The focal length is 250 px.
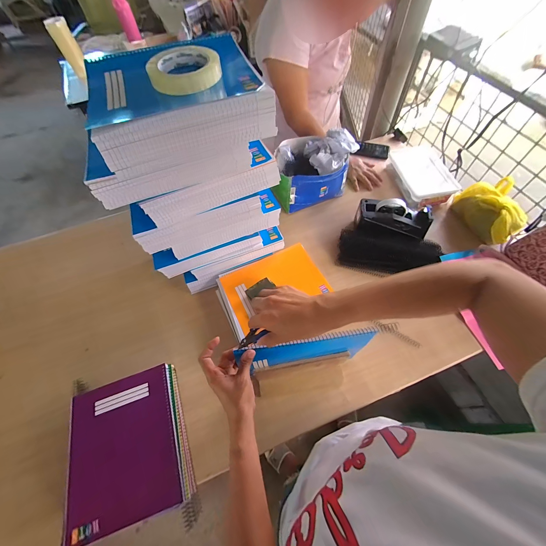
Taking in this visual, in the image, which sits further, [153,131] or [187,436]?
[187,436]

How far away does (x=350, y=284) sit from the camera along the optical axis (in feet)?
2.31

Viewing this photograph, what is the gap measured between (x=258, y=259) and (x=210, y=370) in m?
0.36

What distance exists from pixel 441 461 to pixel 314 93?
110.3 cm

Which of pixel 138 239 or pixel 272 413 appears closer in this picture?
pixel 138 239

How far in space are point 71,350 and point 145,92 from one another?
631 mm

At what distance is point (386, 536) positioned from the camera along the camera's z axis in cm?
18.3

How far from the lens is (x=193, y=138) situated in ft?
1.16

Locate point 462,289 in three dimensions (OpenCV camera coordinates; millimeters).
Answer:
(236, 21, 308)

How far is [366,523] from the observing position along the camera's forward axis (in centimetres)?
19.5

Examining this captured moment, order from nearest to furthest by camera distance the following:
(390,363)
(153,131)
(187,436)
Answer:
(153,131) < (187,436) < (390,363)

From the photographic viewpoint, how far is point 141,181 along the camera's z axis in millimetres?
379

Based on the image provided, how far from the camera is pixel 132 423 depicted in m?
0.51

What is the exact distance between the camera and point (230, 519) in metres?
0.32

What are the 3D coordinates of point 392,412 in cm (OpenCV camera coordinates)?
(60.9, 70.7, 125.6)

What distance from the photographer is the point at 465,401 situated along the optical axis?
4.010 feet

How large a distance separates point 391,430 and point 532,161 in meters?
0.87

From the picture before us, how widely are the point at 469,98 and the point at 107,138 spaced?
0.99m

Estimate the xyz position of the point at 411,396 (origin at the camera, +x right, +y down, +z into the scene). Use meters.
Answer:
(0.714, 0.634, 1.271)

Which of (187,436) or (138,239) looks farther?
(187,436)

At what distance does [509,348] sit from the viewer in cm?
25.9

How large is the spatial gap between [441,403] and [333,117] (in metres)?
1.46

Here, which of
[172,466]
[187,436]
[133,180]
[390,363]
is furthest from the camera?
[390,363]
